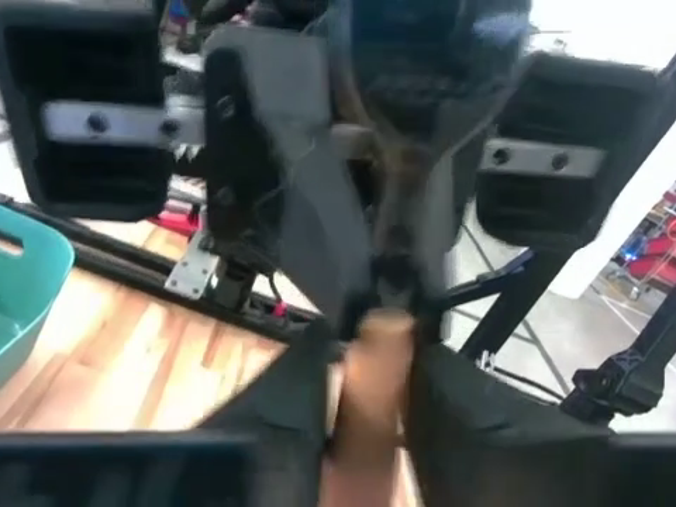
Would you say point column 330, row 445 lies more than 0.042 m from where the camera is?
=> Yes.
